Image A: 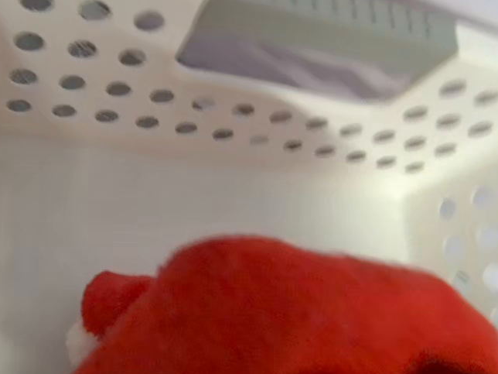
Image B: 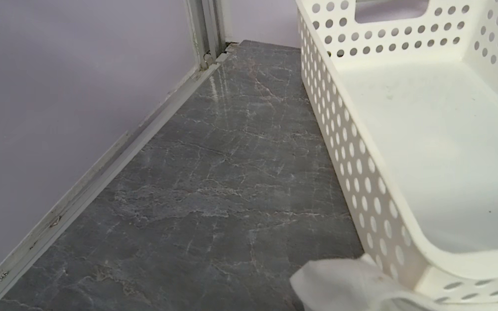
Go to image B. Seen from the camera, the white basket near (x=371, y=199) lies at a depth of 18 cm.
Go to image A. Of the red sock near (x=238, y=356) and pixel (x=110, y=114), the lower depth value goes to the red sock near (x=238, y=356).
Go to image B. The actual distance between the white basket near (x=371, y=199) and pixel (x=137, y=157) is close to 21 cm.
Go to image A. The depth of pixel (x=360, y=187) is 24 cm.
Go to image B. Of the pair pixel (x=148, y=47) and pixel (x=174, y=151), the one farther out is pixel (x=148, y=47).
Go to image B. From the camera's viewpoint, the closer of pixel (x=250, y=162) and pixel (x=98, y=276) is pixel (x=98, y=276).
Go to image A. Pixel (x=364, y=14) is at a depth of 16 cm.
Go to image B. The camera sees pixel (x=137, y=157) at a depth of 31 cm.
